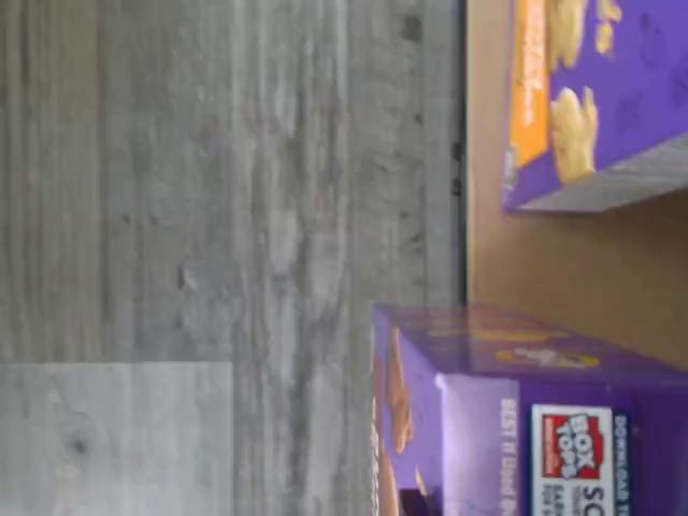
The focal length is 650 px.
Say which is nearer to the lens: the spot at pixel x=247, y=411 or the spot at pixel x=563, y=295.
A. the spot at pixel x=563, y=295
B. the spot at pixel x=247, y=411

A

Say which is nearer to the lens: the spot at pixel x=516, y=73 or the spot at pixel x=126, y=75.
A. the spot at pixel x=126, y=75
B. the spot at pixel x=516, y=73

B

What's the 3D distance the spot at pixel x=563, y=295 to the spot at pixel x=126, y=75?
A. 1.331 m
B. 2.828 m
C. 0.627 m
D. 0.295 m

D

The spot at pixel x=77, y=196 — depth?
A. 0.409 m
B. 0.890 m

A

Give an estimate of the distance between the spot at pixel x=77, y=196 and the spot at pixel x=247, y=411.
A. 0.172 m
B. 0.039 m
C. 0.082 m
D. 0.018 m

A

